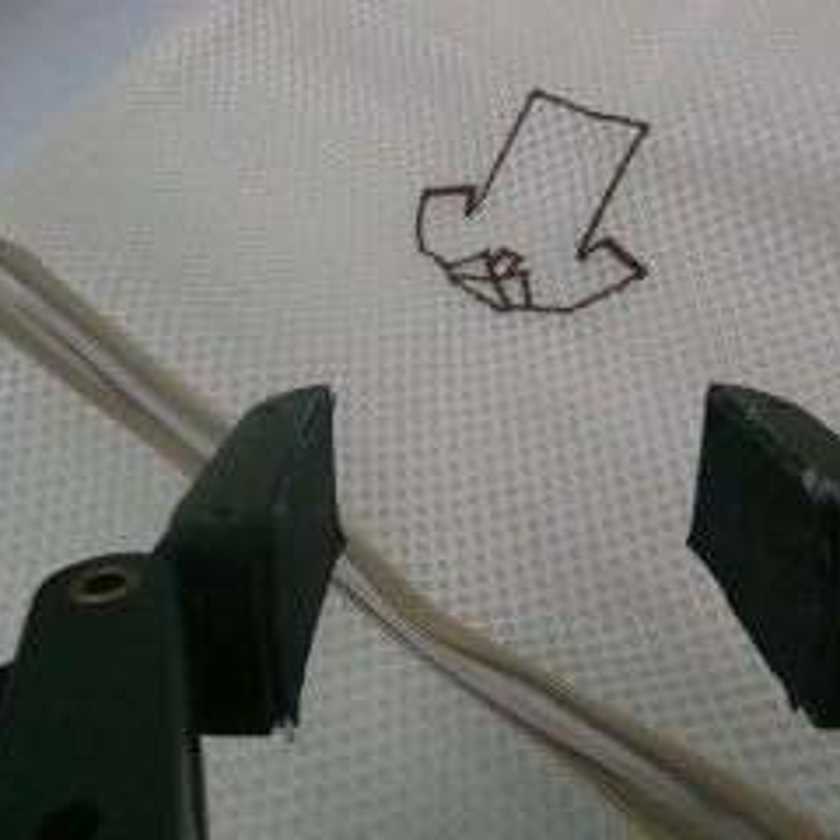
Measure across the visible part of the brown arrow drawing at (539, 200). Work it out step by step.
True span ≈ 5.0 cm
Edge pixels: (421, 198), (614, 202)
Span in pixels = √((614 - 421)² + (202 - 198)²) = 193 px
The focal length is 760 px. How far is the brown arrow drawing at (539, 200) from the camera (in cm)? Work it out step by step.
Depth = focal length × true span / span in pixels = 760 × 5.0 / 193 = 19.7 cm
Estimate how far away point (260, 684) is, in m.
0.074
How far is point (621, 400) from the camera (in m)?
0.169
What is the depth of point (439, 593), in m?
0.154
